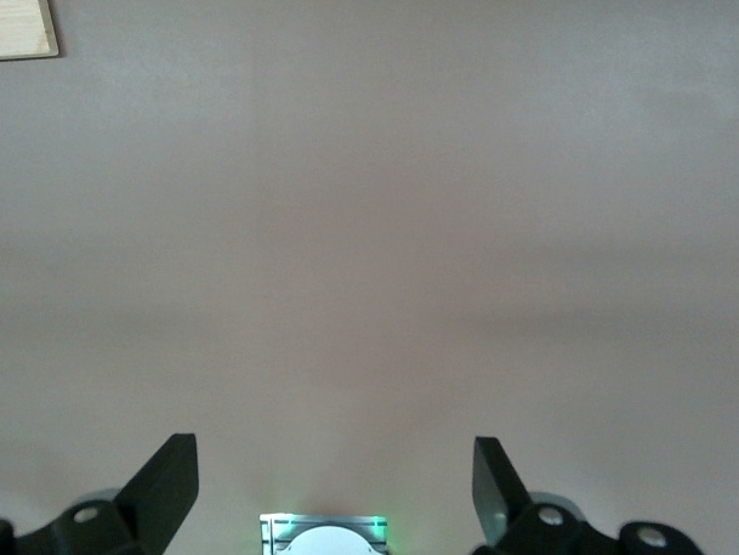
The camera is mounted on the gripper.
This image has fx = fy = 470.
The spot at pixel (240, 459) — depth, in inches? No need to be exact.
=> 28
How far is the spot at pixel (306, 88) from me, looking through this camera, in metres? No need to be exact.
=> 0.55
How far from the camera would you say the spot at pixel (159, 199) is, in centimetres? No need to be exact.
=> 59
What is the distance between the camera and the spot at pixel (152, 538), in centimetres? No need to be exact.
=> 12
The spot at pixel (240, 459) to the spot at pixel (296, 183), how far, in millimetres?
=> 419
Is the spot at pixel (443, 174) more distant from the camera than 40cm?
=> Yes
